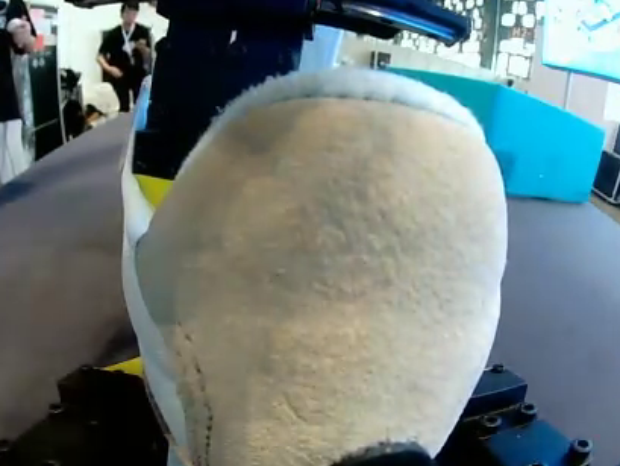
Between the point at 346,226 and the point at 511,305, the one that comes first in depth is the point at 346,226.
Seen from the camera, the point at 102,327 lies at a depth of 13.7 centimetres.
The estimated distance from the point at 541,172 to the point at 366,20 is 42.4 centimetres.
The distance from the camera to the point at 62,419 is 4.8 centimetres.
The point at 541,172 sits 36.4 centimetres from the camera.
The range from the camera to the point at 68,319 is 13.5 centimetres.
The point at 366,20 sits 8.1 centimetres from the camera.
